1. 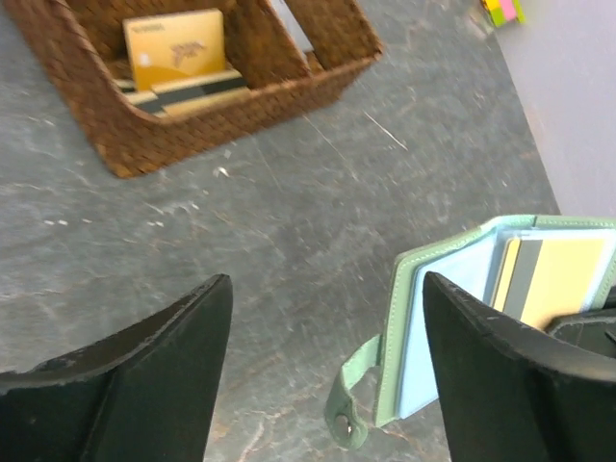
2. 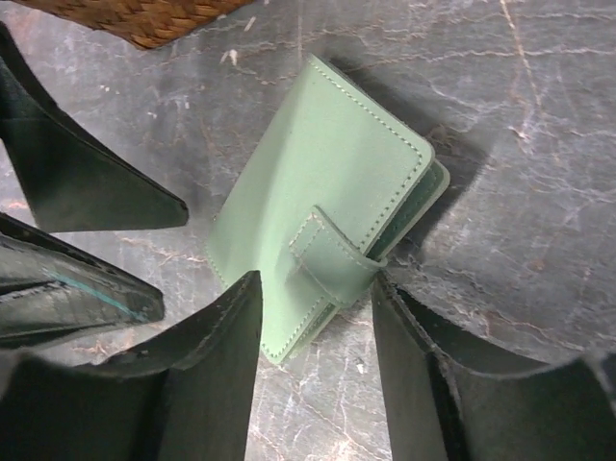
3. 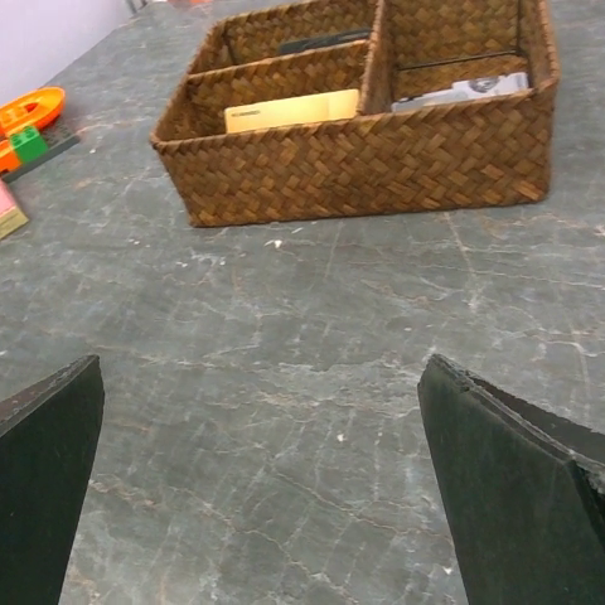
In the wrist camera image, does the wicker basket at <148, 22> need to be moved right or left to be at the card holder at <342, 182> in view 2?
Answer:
Right.
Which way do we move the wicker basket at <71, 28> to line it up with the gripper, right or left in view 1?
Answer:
Right.
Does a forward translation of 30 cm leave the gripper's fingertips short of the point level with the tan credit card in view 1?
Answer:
No.
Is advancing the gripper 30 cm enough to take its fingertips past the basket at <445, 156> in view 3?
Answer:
Yes.
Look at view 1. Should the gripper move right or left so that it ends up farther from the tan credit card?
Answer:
Right.
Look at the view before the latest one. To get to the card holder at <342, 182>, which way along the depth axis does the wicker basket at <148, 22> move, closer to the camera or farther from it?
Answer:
Closer.
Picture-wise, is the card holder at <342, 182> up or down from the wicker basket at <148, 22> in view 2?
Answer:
Down.
